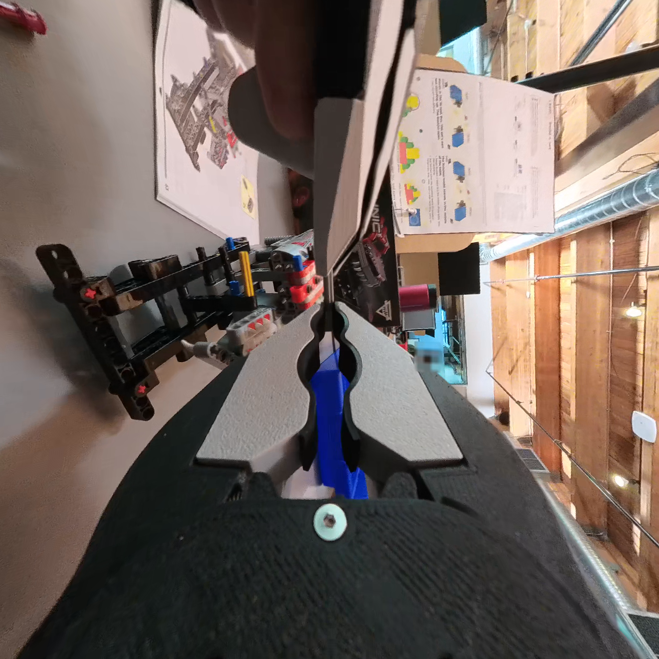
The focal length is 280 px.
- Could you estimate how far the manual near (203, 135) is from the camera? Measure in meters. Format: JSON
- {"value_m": 0.221}
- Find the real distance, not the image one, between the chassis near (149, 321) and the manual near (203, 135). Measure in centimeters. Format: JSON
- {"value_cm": 16.0}
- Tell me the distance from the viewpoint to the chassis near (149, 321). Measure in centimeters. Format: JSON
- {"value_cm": 16.3}
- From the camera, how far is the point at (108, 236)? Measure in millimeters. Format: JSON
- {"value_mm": 144}
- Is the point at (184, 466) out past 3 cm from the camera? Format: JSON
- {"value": true}
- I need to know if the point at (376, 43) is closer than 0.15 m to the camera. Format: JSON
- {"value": true}
